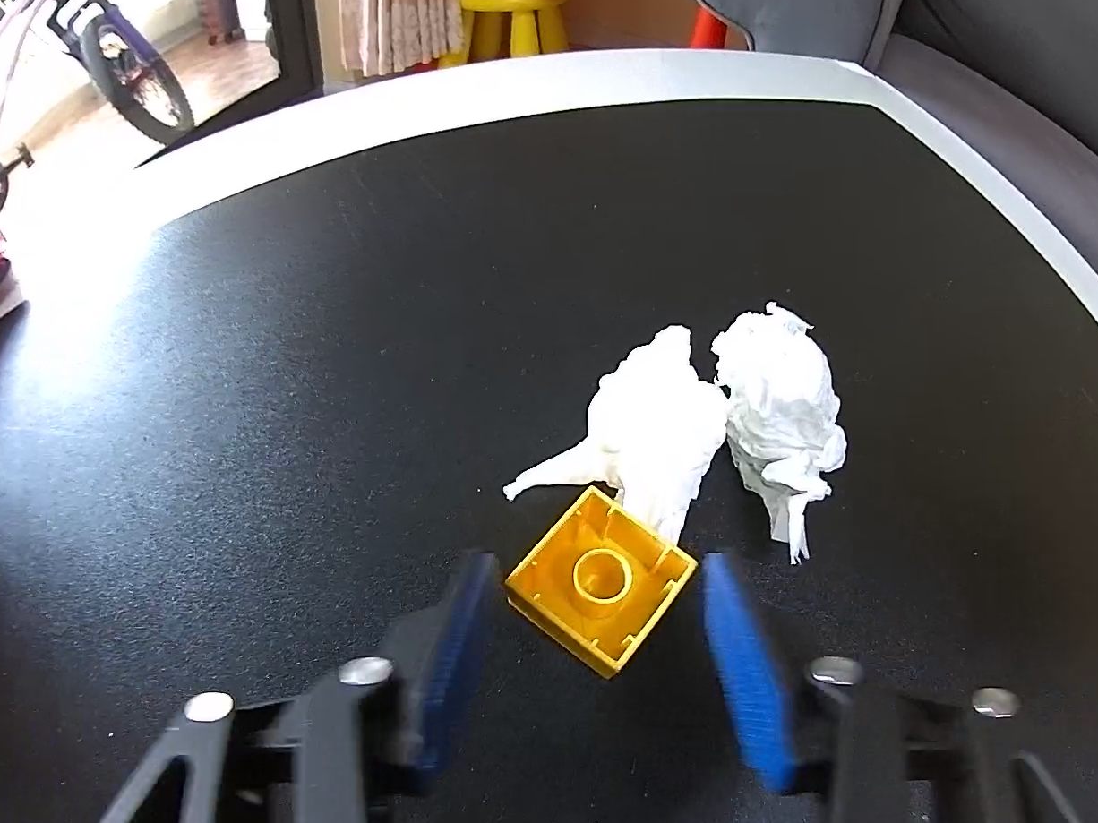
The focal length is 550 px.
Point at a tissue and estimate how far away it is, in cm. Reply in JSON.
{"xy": [656, 424], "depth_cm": 13.1}
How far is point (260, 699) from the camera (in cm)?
11.1
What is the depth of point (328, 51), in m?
0.943
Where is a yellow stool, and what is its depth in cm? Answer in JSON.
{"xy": [532, 3], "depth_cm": 91.3}
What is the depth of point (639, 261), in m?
0.206
